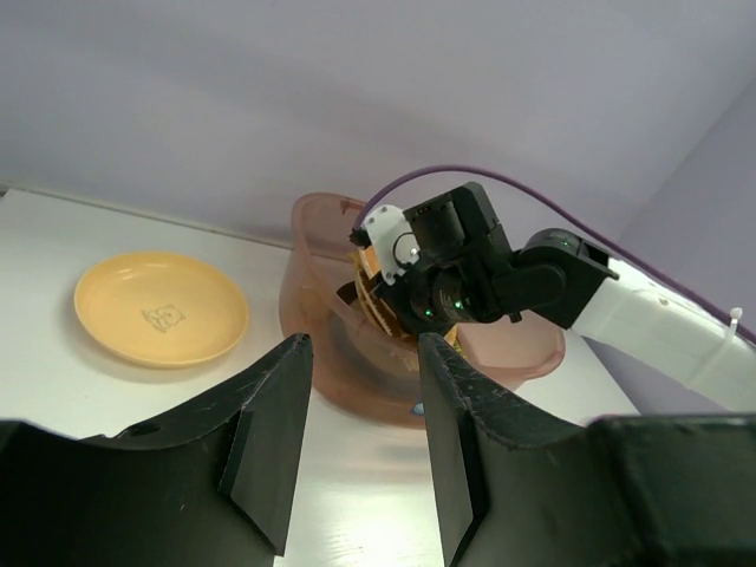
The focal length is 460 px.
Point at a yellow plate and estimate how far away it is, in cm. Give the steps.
Location: (163, 310)
Endpoints: (76, 309), (247, 309)
Apparent size = 247 - 76 = 171 px
Real size ~ 19.7 cm
Distance = focal length * real size / apparent size = 460 * 19.7 / 171 = 53.0 cm
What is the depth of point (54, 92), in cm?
60.0
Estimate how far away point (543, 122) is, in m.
0.806
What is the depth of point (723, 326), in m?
0.350
